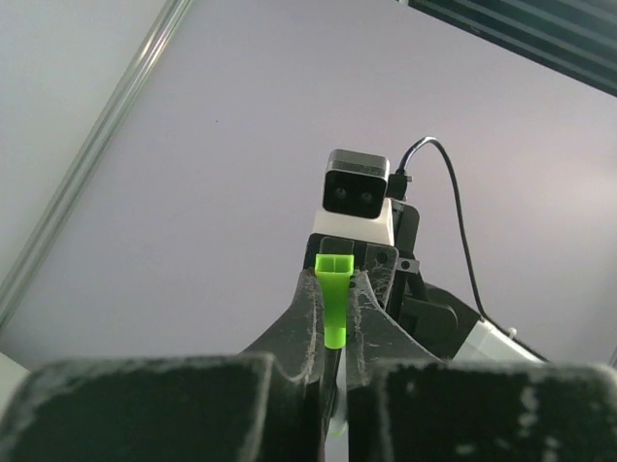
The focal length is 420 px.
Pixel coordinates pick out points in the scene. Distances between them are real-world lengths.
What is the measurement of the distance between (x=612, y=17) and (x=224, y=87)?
1756 millimetres

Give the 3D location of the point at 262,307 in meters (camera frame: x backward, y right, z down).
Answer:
(-0.777, -0.082, 0.140)

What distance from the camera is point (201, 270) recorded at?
805mm

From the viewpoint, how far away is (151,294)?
0.815 metres

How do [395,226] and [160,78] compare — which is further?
[160,78]

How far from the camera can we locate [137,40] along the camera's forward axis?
0.849m

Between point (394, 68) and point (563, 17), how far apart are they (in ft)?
4.678

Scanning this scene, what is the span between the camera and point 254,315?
2.552 ft

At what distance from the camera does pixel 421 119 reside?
2.500ft

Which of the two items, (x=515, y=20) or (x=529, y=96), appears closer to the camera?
(x=529, y=96)

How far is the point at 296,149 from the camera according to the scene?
0.799 m

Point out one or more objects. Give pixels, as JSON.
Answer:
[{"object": "green cap", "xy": [334, 301]}]

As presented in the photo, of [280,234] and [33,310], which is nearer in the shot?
[280,234]

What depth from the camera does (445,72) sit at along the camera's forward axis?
76.3 centimetres

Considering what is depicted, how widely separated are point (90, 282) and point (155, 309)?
143 mm

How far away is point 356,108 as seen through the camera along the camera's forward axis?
30.98 inches

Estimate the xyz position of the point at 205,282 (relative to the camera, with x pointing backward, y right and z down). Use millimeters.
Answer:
(-801, -191, 97)

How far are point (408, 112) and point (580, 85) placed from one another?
31.3cm
